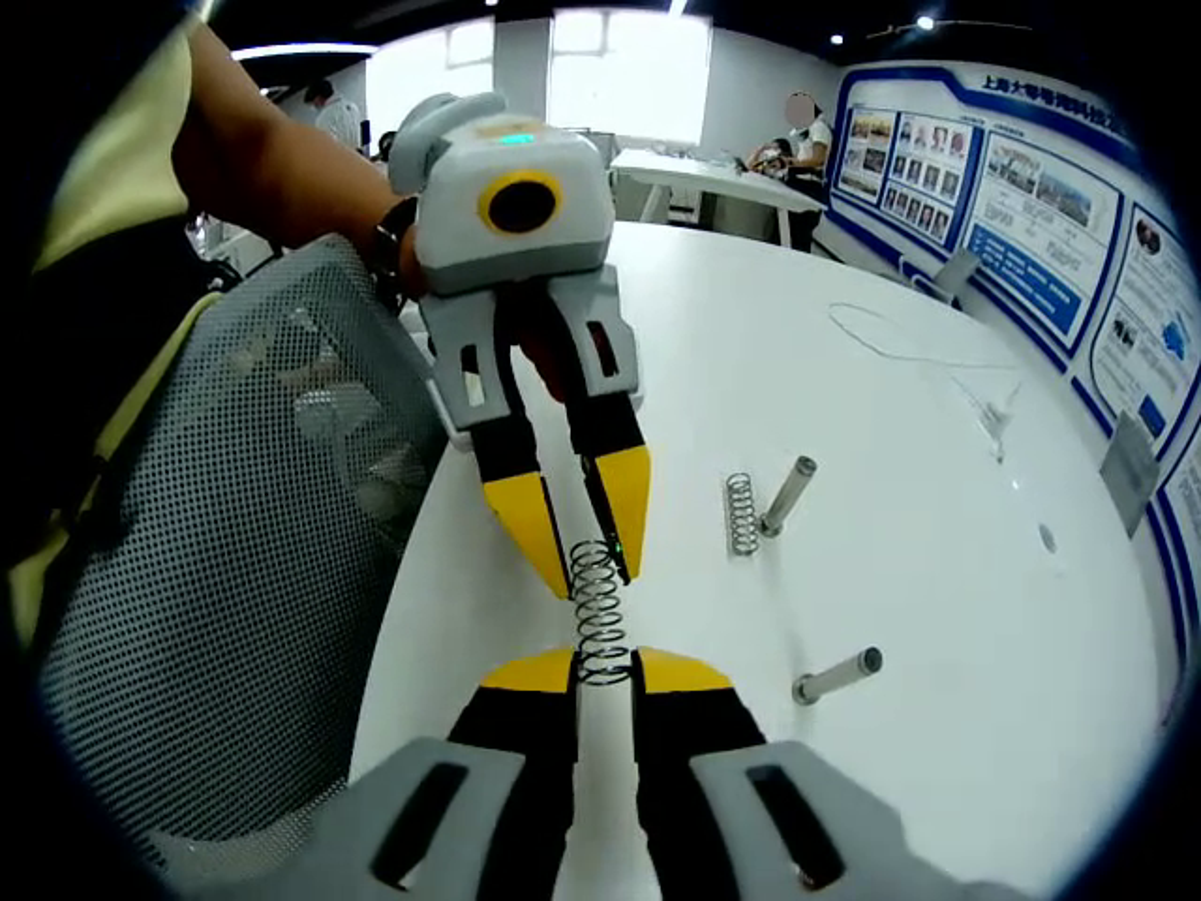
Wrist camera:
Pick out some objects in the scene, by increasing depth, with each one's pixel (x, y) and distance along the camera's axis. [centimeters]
- metal pin: [805, 689]; 15.3 cm
- black wristwatch: [391, 231]; 16.9 cm
- metal pin: [772, 522]; 21.7 cm
- white table: [663, 173]; 161.2 cm

